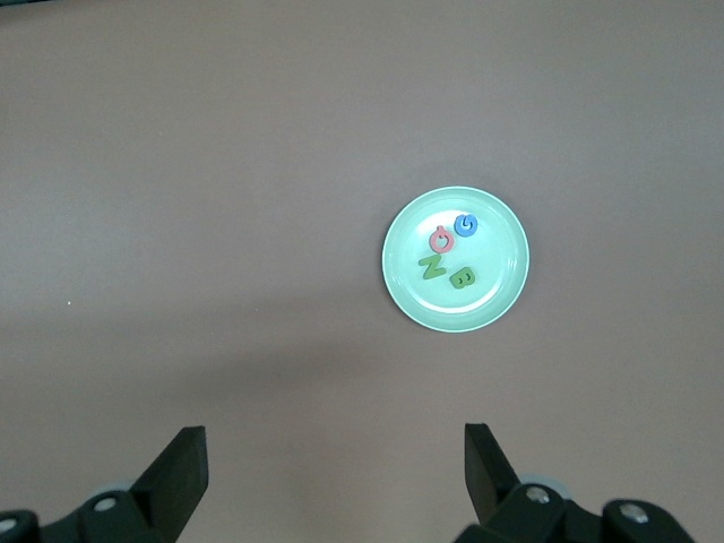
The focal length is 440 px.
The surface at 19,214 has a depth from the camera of 621 mm.
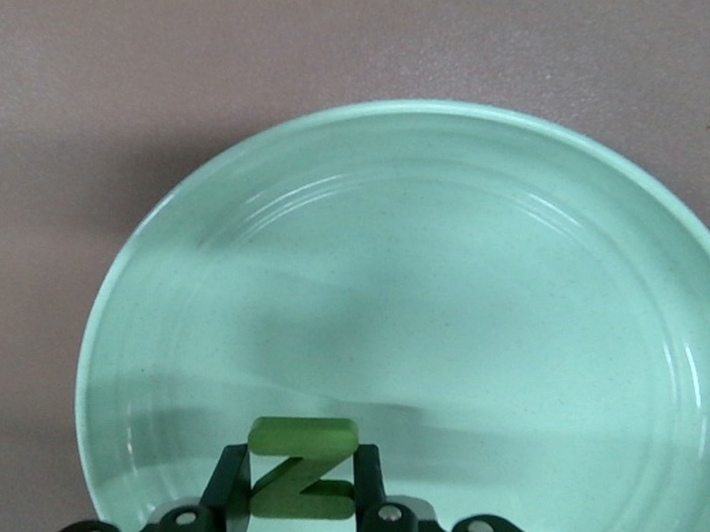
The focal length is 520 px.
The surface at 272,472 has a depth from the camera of 149 mm.
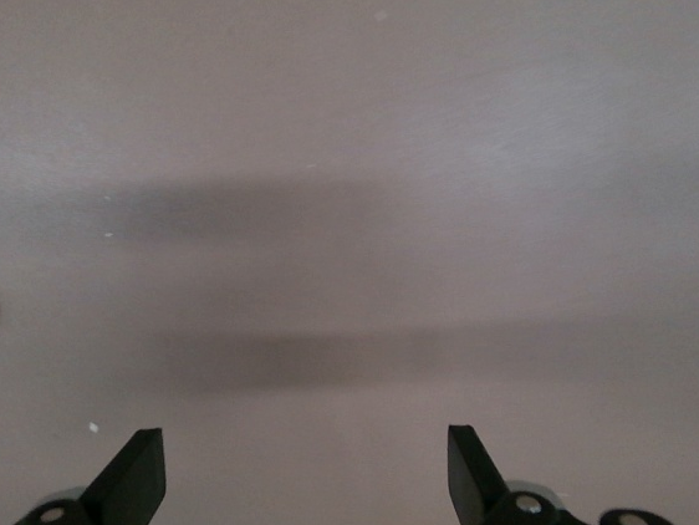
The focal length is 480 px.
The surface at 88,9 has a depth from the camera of 238 mm.
